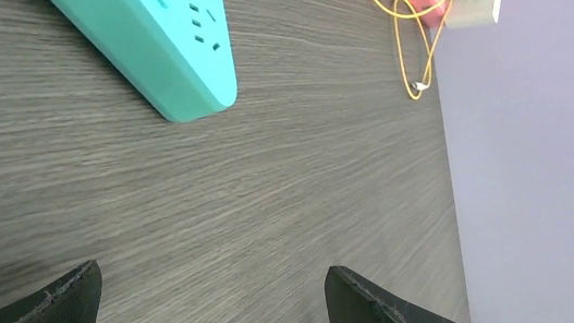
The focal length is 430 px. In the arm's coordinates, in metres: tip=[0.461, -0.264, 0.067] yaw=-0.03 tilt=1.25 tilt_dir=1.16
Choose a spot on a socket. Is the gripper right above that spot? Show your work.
Socket: at (151, 10)
Where the gripper would land: (129, 277)
Error right in the picture ≈ -0.029 m, after correcting for the viewing angle (in raw pixels, the point is right of the landing spot)
Error up in the picture ≈ 0.090 m
Picture right, in the arm's axes = (cos(yaw), sin(yaw)) = (cos(-0.03), sin(-0.03)) = (1.000, -0.030)
Picture up, in the arm's axes = (-sin(yaw), cos(yaw)) = (0.030, 1.000)
Move = error right × picture right + error up × picture up = -0.029 × (1.000, -0.030) + 0.090 × (0.030, 1.000) = (-0.026, 0.091) m
Target = tip + move = (0.461, -0.264) + (-0.026, 0.091) = (0.435, -0.173) m
Distance to move = √((-0.026)² + 0.091²) = 0.095 m
Lined up (within 0.02 m)? 0.095 ≥ 0.02, so no
